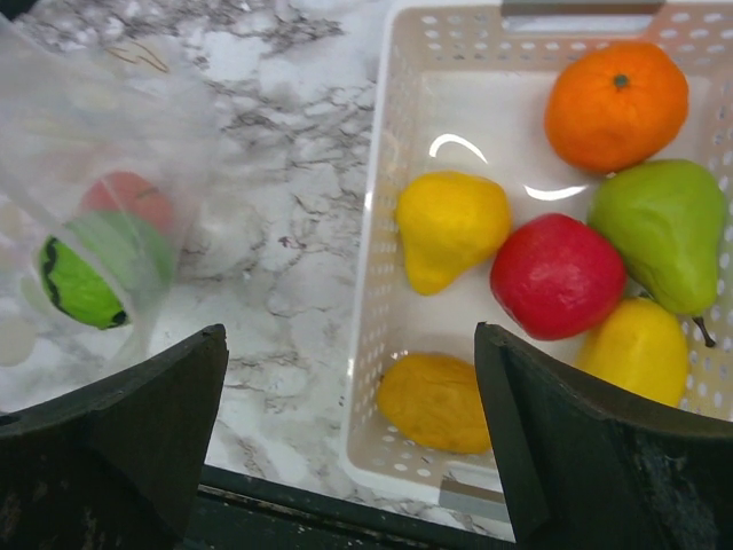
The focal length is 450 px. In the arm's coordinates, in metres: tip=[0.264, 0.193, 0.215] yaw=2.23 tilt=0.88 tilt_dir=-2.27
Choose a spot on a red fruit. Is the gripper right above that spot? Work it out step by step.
Red fruit: at (558, 275)
Spot straight below the gripper: (429, 298)
Gap right in the picture: about 0.081 m
Gap up in the picture: about 0.017 m
Picture right, in the arm's axes = (cos(yaw), sin(yaw)) = (cos(2.23), sin(2.23)) = (-0.612, 0.790)
Picture up, in the arm's axes = (-sin(yaw), cos(yaw)) = (-0.790, -0.612)
Move = gap right * picture right + gap up * picture up = 0.081 * (-0.612, 0.790) + 0.017 * (-0.790, -0.612) = (-0.063, 0.054) m
Target = tip + move = (0.264, 0.193) + (-0.063, 0.054) = (0.201, 0.247) m
Length of the move = sqrt((-0.063)^2 + 0.054^2) = 0.083 m
Lined up (within 0.02 m)? 0.083 >= 0.02, so no
